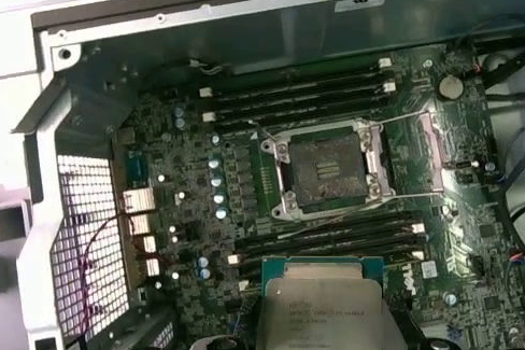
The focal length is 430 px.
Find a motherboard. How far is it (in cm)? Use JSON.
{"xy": [360, 154], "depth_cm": 35.4}
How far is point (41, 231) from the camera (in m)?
0.212
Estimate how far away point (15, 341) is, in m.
0.358
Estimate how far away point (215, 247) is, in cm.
35.2
